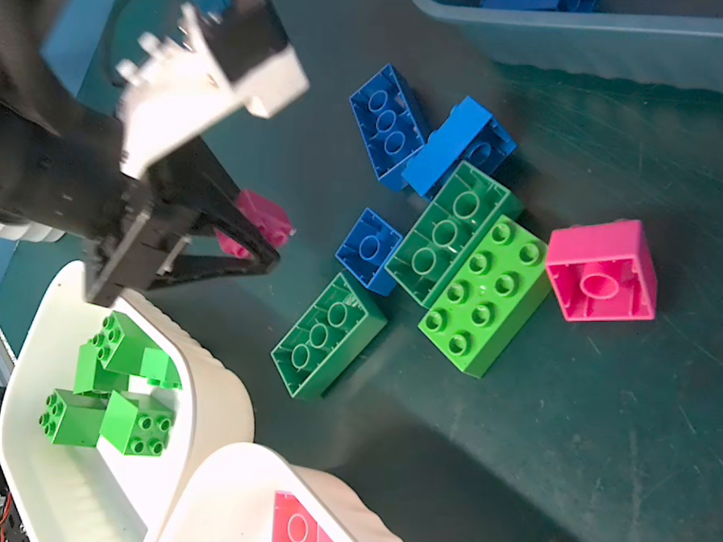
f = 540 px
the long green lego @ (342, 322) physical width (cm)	4
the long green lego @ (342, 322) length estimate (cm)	7
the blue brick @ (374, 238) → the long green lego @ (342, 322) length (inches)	2
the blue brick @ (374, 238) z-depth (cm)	29
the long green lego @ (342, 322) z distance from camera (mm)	299
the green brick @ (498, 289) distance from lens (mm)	239
